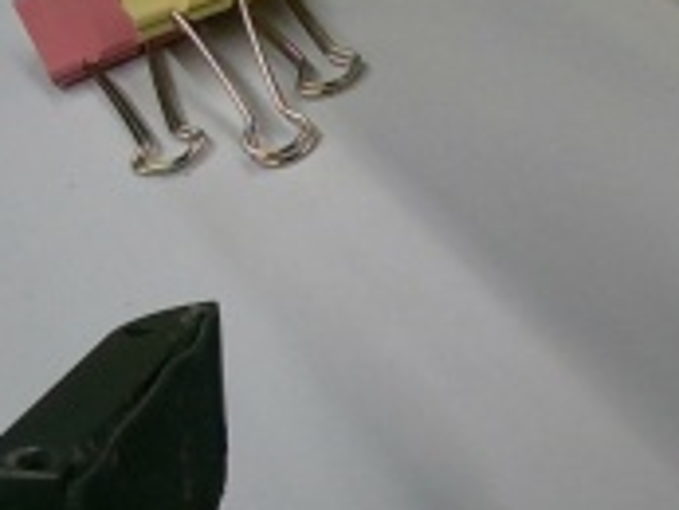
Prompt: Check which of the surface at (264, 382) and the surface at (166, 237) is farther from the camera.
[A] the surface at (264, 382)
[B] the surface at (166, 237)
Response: [B] the surface at (166, 237)

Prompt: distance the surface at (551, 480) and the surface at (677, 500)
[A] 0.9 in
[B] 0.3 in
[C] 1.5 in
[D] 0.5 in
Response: [A] 0.9 in

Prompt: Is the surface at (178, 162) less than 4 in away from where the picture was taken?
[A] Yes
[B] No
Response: [B] No

